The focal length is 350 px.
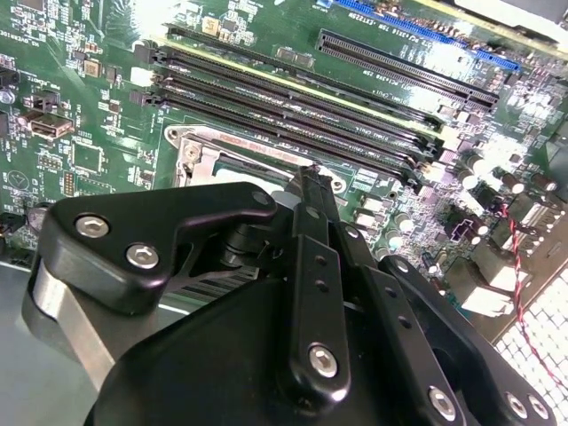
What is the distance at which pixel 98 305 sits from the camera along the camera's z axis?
2.75 inches

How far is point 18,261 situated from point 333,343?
0.812 ft

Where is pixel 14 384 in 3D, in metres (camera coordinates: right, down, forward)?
(-0.134, 0.087, 0.174)

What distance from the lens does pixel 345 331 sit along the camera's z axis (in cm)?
7.2

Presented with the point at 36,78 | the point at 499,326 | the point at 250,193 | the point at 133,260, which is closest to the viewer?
the point at 133,260

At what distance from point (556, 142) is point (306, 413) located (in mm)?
197

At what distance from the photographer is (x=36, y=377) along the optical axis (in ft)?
0.588

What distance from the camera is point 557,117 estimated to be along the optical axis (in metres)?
0.176

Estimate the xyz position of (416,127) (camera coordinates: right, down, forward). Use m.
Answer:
(0.067, -0.042, 0.176)

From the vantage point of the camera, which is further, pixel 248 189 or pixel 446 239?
pixel 446 239

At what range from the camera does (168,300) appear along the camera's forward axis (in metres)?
0.246

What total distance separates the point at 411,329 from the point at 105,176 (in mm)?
186

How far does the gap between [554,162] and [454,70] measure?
0.256ft

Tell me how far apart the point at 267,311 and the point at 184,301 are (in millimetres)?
185

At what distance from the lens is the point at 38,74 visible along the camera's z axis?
17.6 cm

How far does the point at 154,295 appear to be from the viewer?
71 millimetres

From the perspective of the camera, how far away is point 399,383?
6.8cm

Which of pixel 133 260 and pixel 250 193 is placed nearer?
pixel 133 260

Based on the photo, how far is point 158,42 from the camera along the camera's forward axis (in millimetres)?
151

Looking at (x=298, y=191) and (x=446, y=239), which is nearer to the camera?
(x=298, y=191)

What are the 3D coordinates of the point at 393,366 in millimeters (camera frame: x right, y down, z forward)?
(23, 32, 72)

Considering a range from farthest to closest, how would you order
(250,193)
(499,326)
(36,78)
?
(499,326) → (36,78) → (250,193)

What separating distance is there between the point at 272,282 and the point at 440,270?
0.567ft
